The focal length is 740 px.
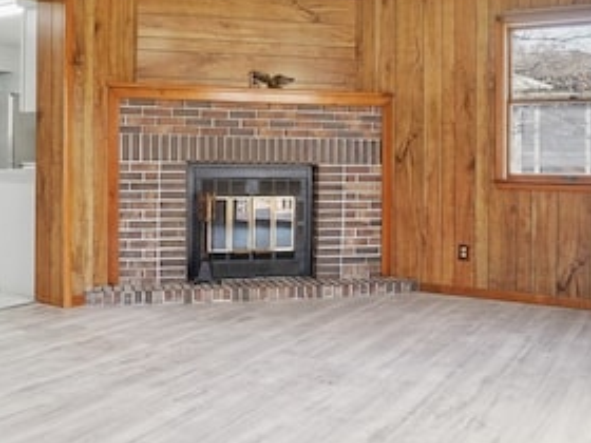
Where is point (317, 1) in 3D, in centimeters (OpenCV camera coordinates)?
(17, -173, 569)

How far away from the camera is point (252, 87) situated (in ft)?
17.7

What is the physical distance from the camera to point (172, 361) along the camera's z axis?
3.75m

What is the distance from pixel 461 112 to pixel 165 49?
7.26 feet

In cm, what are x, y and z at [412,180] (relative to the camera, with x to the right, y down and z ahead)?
(88, -32, 565)

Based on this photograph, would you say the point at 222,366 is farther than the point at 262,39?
No

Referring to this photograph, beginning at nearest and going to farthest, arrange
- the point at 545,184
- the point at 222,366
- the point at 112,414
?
1. the point at 112,414
2. the point at 222,366
3. the point at 545,184

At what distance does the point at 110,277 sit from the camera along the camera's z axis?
5.16 metres

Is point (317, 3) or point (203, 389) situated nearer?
point (203, 389)

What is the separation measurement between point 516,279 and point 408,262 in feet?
2.59

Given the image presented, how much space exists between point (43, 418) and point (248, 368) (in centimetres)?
104

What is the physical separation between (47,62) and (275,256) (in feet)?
7.08

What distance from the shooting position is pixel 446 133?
216 inches

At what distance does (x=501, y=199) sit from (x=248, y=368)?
2.53 metres

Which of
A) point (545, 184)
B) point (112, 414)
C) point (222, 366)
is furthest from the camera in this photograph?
point (545, 184)

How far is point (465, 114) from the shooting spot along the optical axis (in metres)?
5.39

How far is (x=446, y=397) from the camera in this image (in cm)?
331

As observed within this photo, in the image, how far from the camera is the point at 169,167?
17.3 feet

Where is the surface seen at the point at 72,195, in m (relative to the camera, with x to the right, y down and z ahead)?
(-1.49, -0.18, 4.90)

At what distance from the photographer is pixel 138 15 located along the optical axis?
5269 mm

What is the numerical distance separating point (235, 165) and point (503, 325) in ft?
7.05

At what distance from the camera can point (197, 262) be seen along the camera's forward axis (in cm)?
544

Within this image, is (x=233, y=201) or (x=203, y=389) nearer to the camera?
(x=203, y=389)
